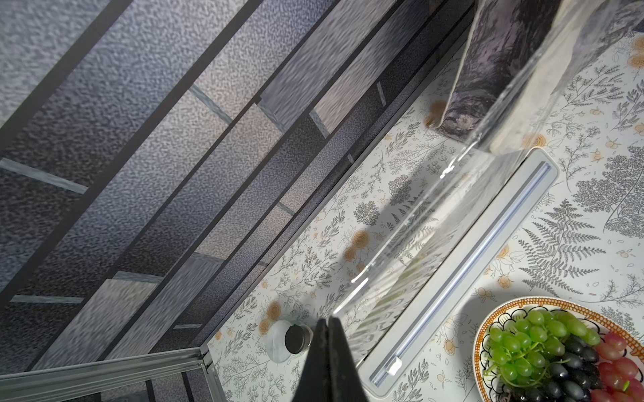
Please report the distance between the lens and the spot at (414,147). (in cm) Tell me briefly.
Roughly 54.6 centimetres from the viewpoint.
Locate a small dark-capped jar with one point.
(298,337)
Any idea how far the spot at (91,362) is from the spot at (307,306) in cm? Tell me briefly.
Estimated: 40.8 centimetres.
